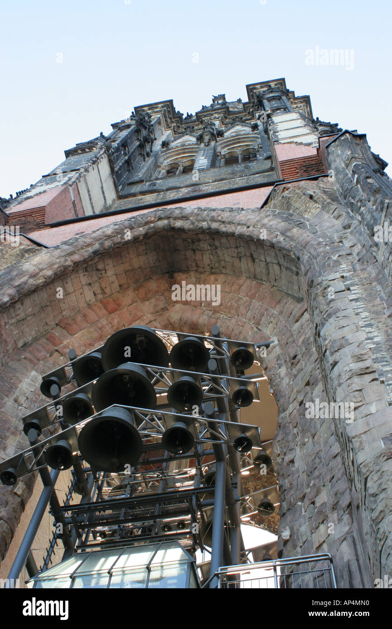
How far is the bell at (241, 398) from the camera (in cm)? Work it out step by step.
Edge pixels: (232, 397), (253, 397)
Actual size ≈ 26.8 cm
Size in the image = 253 - 232 = 21 px
Focal length ≈ 610 px
Distance = focal length · actual size / size in the image = 610 · 26.8 / 21 = 778.5 cm
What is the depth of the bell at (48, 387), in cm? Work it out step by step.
Edge pixels: (50, 376), (50, 398)
Actual size ≈ 28.1 cm
Size in the image = 398 - 376 = 22 px
Distance = focal length · actual size / size in the image = 610 · 28.1 / 22 = 779.1 cm
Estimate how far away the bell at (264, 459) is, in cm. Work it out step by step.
Edge pixels: (259, 451), (259, 468)
Actual size ≈ 25.0 cm
Size in the image = 468 - 451 = 17 px
Distance = focal length · actual size / size in the image = 610 · 25.0 / 17 = 897.1 cm
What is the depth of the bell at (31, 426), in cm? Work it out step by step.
Edge pixels: (22, 428), (41, 428)
Actual size ≈ 23.1 cm
Size in the image = 41 - 22 = 19 px
Distance = focal length · actual size / size in the image = 610 · 23.1 / 19 = 741.6 cm
